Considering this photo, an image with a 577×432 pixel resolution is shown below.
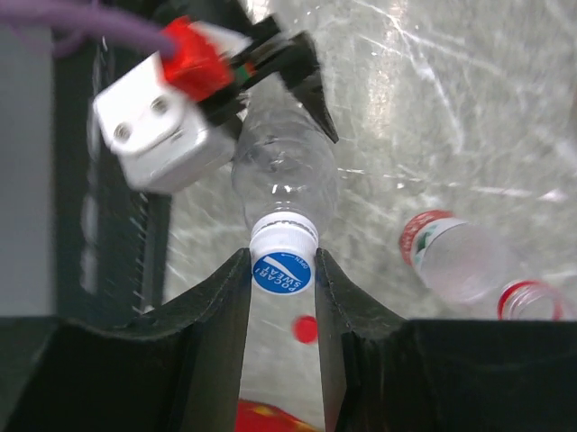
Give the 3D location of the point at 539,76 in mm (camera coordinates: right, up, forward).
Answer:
(251, 141, 361)

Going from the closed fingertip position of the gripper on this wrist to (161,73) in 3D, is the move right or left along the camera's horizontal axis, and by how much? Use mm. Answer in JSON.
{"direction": "left", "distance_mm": 36}

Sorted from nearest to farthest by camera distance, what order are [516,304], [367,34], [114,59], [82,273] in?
[516,304] < [367,34] < [114,59] < [82,273]

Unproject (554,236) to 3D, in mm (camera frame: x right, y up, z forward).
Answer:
(282, -24, 382)

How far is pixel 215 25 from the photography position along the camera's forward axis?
180mm

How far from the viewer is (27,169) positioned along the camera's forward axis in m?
0.421

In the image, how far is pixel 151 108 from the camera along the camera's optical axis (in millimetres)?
131

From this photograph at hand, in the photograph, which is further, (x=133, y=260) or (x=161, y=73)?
(x=133, y=260)

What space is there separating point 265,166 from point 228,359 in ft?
0.356

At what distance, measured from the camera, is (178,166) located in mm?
138

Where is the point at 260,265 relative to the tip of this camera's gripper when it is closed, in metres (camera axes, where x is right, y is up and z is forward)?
(-0.009, -0.002, -0.009)

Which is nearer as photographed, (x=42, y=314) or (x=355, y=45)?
(x=355, y=45)

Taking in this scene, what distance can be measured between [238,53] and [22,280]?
452 millimetres

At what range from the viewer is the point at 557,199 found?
0.376 meters

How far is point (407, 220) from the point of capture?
0.393m

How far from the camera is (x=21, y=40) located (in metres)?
0.398

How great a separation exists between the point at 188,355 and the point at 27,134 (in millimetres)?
480

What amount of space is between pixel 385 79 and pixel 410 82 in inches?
1.05

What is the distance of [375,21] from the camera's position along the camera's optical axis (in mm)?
367

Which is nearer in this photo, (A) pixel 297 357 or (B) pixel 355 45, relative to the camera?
(B) pixel 355 45

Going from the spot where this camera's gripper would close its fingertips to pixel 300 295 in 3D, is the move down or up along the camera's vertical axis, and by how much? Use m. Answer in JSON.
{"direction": "down", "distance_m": 0.077}

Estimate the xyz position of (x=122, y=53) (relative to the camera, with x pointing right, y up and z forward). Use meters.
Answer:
(-0.193, 0.179, 0.392)

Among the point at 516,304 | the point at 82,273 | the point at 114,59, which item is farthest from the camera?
the point at 82,273

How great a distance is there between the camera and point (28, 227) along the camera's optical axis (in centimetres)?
43.2

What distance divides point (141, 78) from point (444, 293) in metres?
0.239

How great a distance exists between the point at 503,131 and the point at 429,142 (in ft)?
0.253

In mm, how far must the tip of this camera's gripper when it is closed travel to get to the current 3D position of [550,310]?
142
